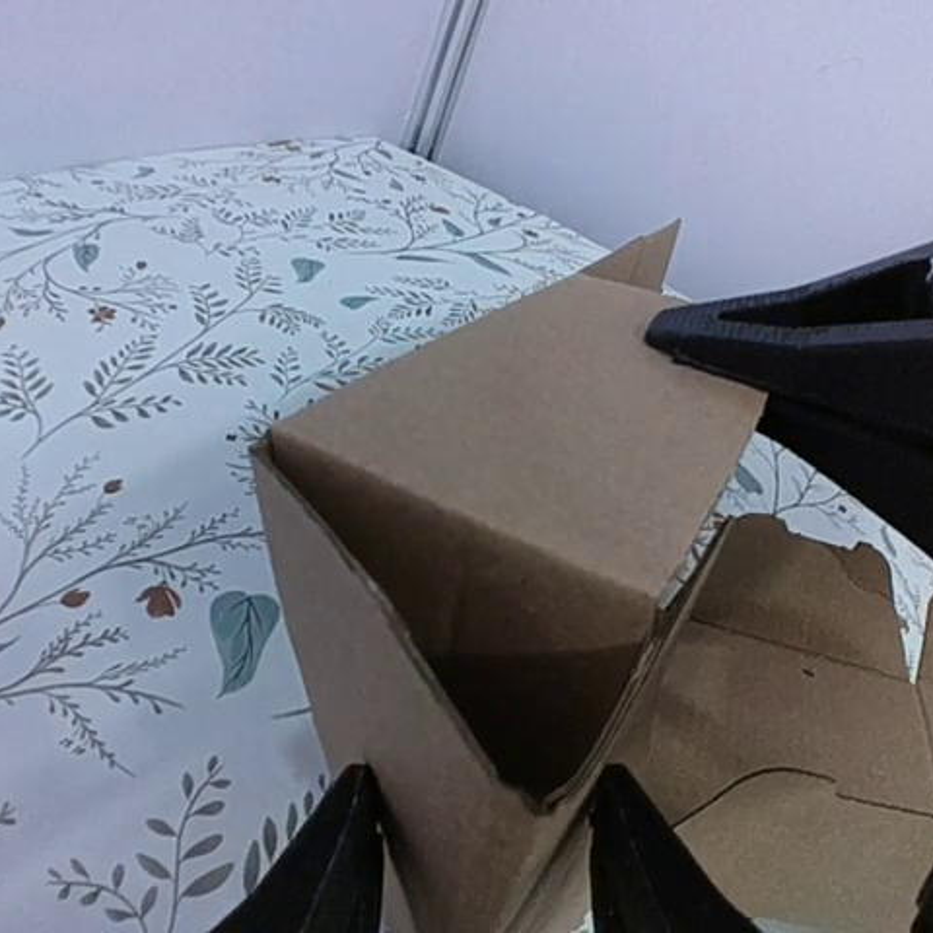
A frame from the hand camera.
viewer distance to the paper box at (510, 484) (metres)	0.082
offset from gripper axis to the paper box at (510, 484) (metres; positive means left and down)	(-0.003, -0.049)
